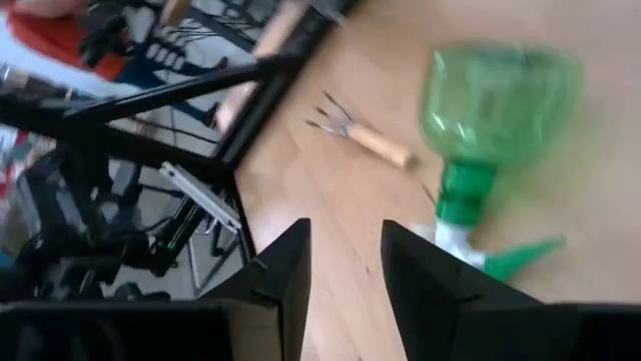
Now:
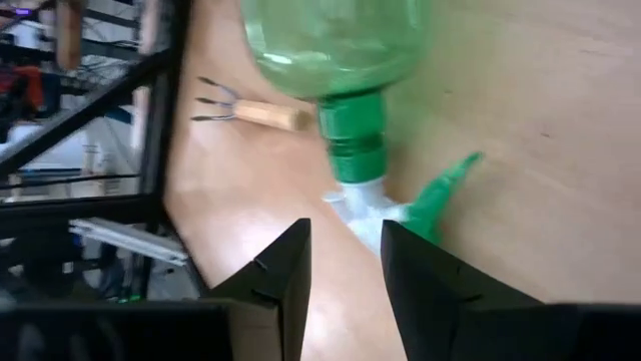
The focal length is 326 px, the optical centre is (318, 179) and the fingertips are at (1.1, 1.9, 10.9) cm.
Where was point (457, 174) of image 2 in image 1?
[534, 248]
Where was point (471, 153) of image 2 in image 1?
[550, 237]
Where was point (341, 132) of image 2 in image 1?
[455, 186]
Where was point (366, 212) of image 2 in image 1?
[450, 247]
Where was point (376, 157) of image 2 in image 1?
[472, 212]
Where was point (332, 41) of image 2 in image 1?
[478, 120]
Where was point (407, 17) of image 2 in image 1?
[534, 125]
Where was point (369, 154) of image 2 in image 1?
[467, 208]
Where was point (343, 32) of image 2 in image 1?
[488, 117]
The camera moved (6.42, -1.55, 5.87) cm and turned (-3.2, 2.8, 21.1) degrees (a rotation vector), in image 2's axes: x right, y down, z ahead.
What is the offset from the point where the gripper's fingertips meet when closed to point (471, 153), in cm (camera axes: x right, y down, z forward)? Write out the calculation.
Same point in image 1: (550, 237)
Lens distortion: small
Corrected for the turn = (550, 237) rotated by (3.2, -2.8, -21.1) degrees = (529, 136)
Shift in x = 529 - 471 = 58 px
Pixels from centre = 529 - 318 = 211 px
Depth = (focal length * move right - pixels from centre * move ahead) / shift = (326 * 6.42 - 211 * 5.87) / 58 = (2092.92 - 1238.57) / 58 = 854.35 / 58 = 14.7 cm
Right of the camera = (x - centre x) * depth / focal length = (471 - 318) * 14.7 / 326 = 6.9 cm
Down from the camera = (y - centre y) * depth / focal length = (153 - 179) * 14.7 / 326 = -1.2 cm
Offset = (right, down, depth) - fingertips = (6.9, -1.2, 14.7) - (1.1, 1.9, 10.9) = (5.8, -3.1, 3.8) cm
Between the fingers? no
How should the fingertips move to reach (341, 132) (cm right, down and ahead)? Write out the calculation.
Same point in image 1: (455, 186)
Lens distortion: small
Corrected for the turn = (455, 186) rotated by (3.2, -2.8, -21.1) degrees = (428, 122)
Shift in x = 428 - 341 = 87 px
Pixels from centre = 428 - 318 = 110 px
Depth = (focal length * move right - pixels from centre * move ahead) / shift = (326 * 6.42 - 110 * 5.87) / 87 = (2092.92 - 645.7) / 87 = 1447.22 / 87 = 16.6 cm
Right of the camera = (x - centre x) * depth / focal length = (341 - 318) * 16.6 / 326 = 1.2 cm
Down from the camera = (y - centre y) * depth / focal length = (132 - 179) * 16.6 / 326 = -2.4 cm
Offset = (right, down, depth) - fingertips = (1.2, -2.4, 16.6) - (1.1, 1.9, 10.9) = (0.1, -4.3, 5.7) cm
Between the fingers? no
